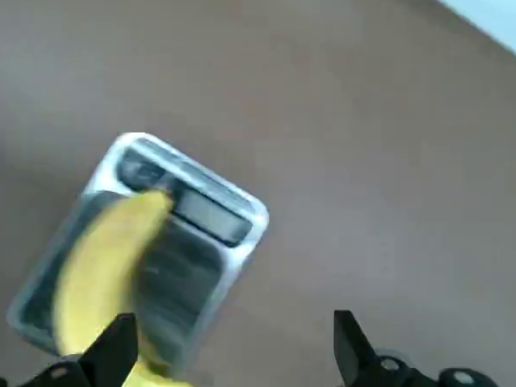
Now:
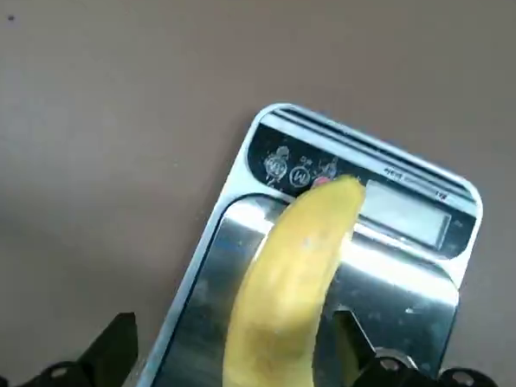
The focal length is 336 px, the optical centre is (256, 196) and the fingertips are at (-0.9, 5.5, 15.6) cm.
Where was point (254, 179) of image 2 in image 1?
[116, 179]
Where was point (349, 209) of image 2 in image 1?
[157, 210]
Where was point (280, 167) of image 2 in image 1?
[135, 174]
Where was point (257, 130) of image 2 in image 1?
[125, 149]
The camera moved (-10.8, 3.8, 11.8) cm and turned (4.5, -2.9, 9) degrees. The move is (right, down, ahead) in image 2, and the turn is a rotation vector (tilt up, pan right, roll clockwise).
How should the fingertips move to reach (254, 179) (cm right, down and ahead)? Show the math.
Same point in image 1: (116, 179)
Lens distortion: small
With the camera's turn undone = (116, 179) rotated by (-4.5, 2.9, -9) degrees = (136, 226)
Parallax in x = 136 - 254 = -118 px
Pixels from centre = 136 - 256 = -120 px
Depth = (focal length · move right - pixels from centre · move ahead) / parallax = (336 · (-10.8) - (-120) · 11.8) / (-118) = (-3628.8 - (-1416)) / (-118) = -2212.8 / (-118) = 18.8 cm
Right of the camera = (x - centre x) · depth / focal length = (254 - 256) · 18.8 / 336 = -0.1 cm
Down from the camera = (y - centre y) · depth / focal length = (179 - 196) · 18.8 / 336 = -1.0 cm
Offset = (right, down, depth) - fingertips = (-0.1, -1.0, 18.8) - (-0.9, 5.5, 15.6) = (0.8, -6.5, 3.2) cm
Is that point where the fingertips would close? no
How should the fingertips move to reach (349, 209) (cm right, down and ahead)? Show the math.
Same point in image 1: (157, 210)
Lens distortion: small
With the camera's turn undone = (157, 210) rotated by (-4.5, 2.9, -9) degrees = (180, 250)
Parallax in x = 180 - 349 = -169 px
Pixels from centre = 180 - 256 = -76 px
Depth = (focal length · move right - pixels from centre · move ahead) / parallax = (336 · (-10.8) - (-76) · 11.8) / (-169) = (-3628.8 - (-896.8)) / (-169) = -2732 / (-169) = 16.2 cm
Right of the camera = (x - centre x) · depth / focal length = (349 - 256) · 16.2 / 336 = 4.5 cm
Down from the camera = (y - centre y) · depth / focal length = (209 - 196) · 16.2 / 336 = 0.6 cm
Offset = (right, down, depth) - fingertips = (4.5, 0.6, 16.2) - (-0.9, 5.5, 15.6) = (5.4, -4.9, 0.6) cm
Is that point where the fingertips would close? no
